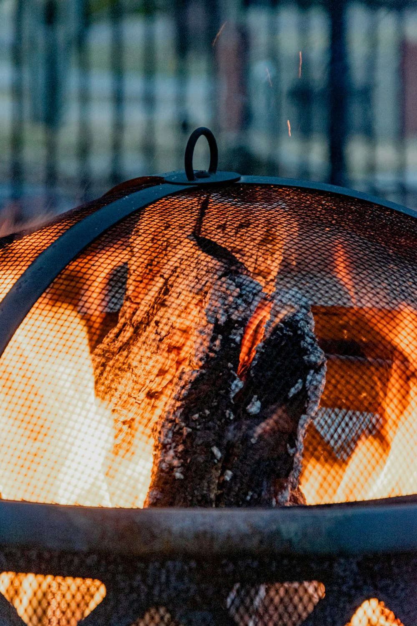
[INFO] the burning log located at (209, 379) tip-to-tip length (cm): 36.0
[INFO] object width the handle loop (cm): 3.5
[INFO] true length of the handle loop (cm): 5.4
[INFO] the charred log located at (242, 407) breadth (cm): 11.6
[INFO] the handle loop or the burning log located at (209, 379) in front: burning log
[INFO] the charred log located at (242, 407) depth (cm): 82.2
